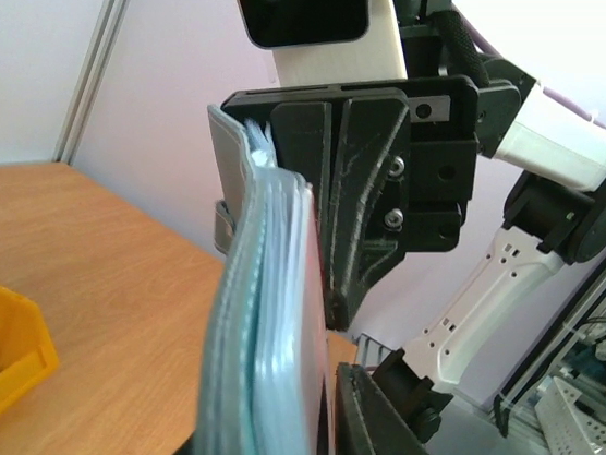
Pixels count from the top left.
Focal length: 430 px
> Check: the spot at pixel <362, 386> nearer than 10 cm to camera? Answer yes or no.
Yes
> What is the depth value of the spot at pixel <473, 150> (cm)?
16.5 cm
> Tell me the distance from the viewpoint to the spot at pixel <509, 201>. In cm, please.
46.7 cm
